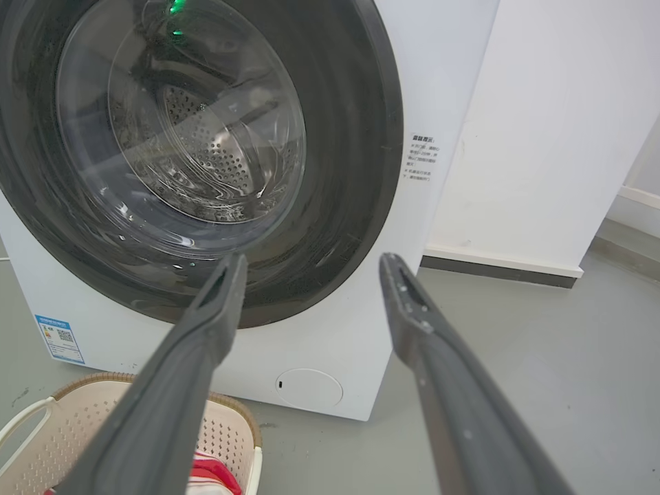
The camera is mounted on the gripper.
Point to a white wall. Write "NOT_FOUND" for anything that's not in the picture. <542, 124>
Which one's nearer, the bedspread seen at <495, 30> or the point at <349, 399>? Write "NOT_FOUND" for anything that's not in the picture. NOT_FOUND
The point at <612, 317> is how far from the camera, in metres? 0.993
